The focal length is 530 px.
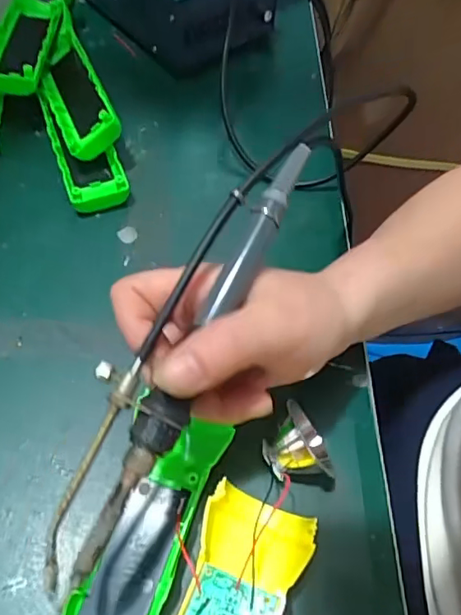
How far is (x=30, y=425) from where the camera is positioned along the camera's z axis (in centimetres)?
29.4

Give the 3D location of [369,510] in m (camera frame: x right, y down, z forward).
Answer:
(0.073, 0.107, 0.281)

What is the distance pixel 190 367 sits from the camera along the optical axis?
198 millimetres

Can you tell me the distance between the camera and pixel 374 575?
26.5 centimetres

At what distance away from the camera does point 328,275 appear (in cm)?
27.1

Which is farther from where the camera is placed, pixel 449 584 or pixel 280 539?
pixel 449 584

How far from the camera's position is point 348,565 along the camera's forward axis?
0.876 ft

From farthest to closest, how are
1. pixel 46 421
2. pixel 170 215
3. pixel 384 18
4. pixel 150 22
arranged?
pixel 384 18
pixel 150 22
pixel 170 215
pixel 46 421

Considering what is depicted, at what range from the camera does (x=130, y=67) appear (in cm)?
49.8

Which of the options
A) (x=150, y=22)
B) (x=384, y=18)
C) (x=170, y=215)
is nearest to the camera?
(x=170, y=215)

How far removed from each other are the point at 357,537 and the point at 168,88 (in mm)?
411

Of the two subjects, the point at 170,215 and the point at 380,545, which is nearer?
the point at 380,545

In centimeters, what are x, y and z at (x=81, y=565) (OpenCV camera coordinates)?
(-5.6, 9.7, 19.6)

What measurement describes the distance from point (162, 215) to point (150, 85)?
176mm

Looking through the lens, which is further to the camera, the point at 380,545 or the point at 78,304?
the point at 78,304

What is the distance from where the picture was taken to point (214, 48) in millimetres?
487

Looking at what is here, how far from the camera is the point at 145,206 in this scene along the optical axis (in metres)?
0.386

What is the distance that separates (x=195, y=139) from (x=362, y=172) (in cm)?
40.3

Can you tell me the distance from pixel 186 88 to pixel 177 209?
0.547ft

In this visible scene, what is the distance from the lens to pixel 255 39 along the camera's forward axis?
498 mm

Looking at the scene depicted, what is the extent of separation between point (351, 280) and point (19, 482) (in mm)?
204

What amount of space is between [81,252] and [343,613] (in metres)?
0.267

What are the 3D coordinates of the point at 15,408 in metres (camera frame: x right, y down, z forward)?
(-0.124, 0.058, 0.298)
